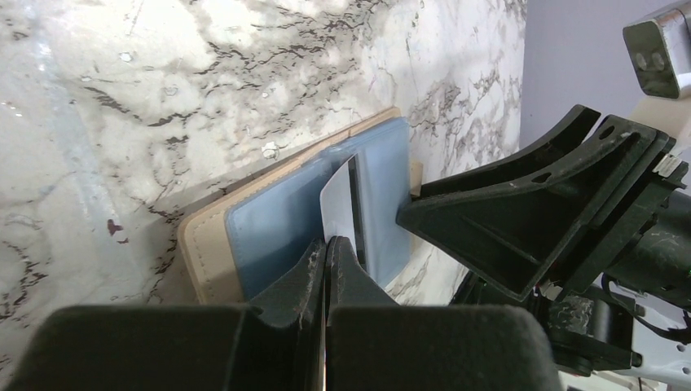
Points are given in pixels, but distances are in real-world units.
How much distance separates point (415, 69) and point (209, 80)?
15.8 centimetres

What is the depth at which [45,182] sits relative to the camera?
8.3cm

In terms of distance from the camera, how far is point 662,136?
150 mm

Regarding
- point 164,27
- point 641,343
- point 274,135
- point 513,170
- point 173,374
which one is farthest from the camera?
point 641,343

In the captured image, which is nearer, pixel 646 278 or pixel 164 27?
pixel 164 27

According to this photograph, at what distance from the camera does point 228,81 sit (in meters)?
0.121

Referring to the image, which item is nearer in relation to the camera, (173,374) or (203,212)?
(173,374)

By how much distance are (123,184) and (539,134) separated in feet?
2.097

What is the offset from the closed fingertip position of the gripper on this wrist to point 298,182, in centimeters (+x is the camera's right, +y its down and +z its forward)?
(-1.3, -2.6, -0.4)

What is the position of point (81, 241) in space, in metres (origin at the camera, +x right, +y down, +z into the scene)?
(-0.069, 0.011, 0.091)

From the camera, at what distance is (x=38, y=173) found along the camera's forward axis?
8.2cm

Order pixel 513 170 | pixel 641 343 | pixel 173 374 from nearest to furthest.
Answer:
pixel 173 374
pixel 513 170
pixel 641 343

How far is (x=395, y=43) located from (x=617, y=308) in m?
0.325

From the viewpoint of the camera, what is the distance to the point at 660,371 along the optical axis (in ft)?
1.010

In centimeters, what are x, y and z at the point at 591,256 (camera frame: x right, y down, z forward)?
(12.0, 2.8, 17.3)

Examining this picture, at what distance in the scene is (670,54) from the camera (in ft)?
0.545

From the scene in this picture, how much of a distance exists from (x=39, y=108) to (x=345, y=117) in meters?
0.122

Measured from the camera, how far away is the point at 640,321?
0.324 metres

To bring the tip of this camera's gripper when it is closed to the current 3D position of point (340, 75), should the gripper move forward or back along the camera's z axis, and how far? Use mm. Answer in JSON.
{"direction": "forward", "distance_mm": 21}

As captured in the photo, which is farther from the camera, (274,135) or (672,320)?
(672,320)

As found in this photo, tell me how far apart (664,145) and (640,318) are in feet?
0.847

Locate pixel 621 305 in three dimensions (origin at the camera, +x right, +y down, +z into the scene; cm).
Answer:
(25.9, 10.1, 33.2)

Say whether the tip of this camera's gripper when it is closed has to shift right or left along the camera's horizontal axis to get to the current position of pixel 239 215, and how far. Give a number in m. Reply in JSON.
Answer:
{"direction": "left", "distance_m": 0.031}

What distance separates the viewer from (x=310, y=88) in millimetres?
155

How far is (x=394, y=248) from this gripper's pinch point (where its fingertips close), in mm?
81

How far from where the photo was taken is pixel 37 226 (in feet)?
0.272

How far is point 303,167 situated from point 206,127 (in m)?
0.045
